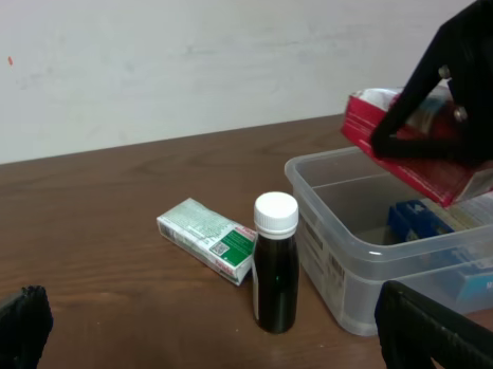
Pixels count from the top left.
If grasping right here misses the shiny dark bottle seen at (x=276, y=208), should the retry be further to the right or left in the camera view?

Right.

If the photo were rotated a quarter turn counterclockwise, would the container seen at (x=471, y=268) end up nearer the top or bottom?

Top.

